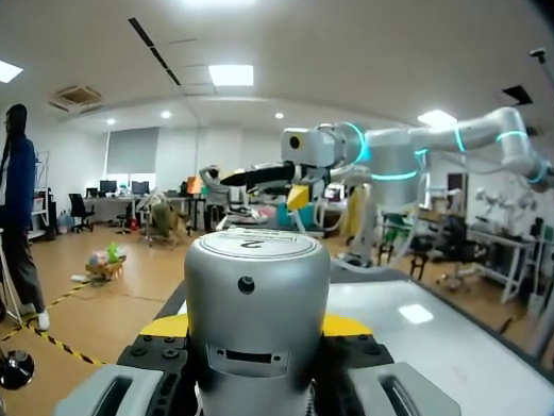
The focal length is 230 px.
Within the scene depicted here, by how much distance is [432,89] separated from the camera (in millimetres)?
2323

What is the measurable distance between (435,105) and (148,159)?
18.811ft

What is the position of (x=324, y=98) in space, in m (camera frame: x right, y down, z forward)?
(0.844, -1.881, 3.493)

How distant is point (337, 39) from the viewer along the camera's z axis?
1837 mm

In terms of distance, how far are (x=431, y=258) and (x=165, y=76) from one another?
17.347 ft

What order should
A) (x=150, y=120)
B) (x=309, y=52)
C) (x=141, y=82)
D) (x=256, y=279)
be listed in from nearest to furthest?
(x=256, y=279) < (x=309, y=52) < (x=141, y=82) < (x=150, y=120)

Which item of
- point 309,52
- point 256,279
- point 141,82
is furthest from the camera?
point 141,82

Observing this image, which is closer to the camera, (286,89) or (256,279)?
(256,279)

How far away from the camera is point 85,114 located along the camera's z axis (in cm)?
299.0

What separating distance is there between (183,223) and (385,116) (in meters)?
4.277

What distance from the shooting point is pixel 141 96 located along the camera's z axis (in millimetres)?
3107

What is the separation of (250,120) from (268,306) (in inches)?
197.16

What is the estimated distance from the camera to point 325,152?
38.1 centimetres

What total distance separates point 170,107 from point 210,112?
2.648 feet

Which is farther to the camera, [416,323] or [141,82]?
[141,82]

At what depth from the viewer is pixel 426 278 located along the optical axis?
2.516 meters

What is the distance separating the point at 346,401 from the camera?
0.042 meters

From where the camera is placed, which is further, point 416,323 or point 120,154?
point 120,154

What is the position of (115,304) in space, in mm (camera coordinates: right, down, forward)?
(-1366, 818, 1424)

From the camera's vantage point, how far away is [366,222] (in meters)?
2.174

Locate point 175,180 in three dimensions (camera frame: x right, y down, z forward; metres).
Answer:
(-2.166, -0.617, 4.497)

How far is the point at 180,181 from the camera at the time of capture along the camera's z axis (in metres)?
4.512

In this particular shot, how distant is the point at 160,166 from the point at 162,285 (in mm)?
3301
